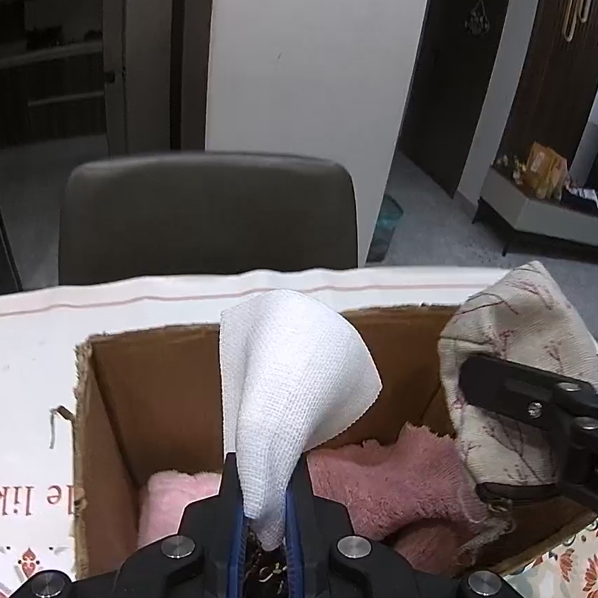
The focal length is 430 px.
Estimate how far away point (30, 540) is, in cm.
25.6
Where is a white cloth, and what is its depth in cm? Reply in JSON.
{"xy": [298, 372], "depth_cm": 12.0}
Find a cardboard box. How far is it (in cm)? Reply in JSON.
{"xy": [148, 388], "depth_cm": 22.0}
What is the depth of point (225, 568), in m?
0.075
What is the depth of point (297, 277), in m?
0.486
